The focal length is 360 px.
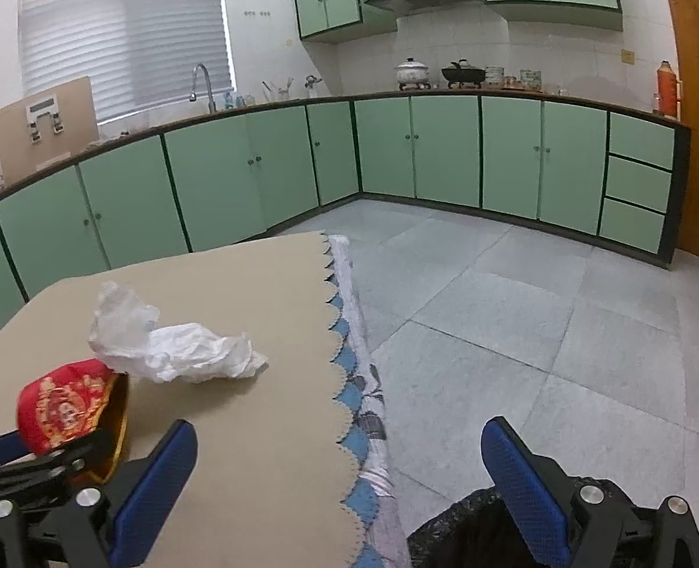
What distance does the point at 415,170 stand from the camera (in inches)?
87.46

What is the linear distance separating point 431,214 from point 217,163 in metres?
1.28

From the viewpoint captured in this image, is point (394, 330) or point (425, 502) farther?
point (394, 330)

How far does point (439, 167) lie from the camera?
2091mm

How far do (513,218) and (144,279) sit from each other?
1.96 meters

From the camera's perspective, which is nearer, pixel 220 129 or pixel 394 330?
pixel 394 330

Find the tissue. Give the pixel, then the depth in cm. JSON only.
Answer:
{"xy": [177, 348], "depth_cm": 20.9}

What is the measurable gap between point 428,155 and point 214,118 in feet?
4.21

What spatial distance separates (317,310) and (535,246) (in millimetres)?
1666

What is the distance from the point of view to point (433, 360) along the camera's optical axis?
0.98m

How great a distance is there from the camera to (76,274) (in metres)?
1.25

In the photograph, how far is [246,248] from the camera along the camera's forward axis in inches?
17.96

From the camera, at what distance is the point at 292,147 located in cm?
202.7

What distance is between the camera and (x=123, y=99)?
1.59 metres

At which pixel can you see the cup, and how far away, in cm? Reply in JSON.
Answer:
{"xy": [65, 412], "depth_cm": 15.2}

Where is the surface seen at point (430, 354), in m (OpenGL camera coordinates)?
(0.237, -0.203, -1.001)

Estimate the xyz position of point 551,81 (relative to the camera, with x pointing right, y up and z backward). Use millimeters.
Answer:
(1321, 1362, -1774)

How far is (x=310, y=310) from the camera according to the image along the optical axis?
0.30 m

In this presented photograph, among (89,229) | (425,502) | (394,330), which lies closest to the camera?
(425,502)
